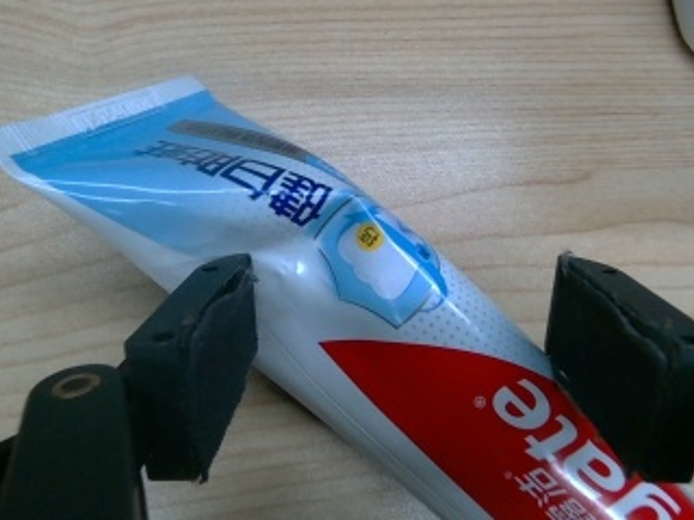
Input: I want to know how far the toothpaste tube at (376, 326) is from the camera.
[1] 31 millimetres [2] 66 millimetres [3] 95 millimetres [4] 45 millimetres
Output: 3
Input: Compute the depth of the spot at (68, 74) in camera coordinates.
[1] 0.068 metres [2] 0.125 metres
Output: 2
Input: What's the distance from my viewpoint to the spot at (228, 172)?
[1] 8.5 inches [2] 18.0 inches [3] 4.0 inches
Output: 3
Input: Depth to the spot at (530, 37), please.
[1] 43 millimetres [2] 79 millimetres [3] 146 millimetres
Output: 3
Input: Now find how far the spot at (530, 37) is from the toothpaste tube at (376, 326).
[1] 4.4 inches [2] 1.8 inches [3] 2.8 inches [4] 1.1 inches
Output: 1
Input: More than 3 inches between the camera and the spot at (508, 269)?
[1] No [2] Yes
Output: 2
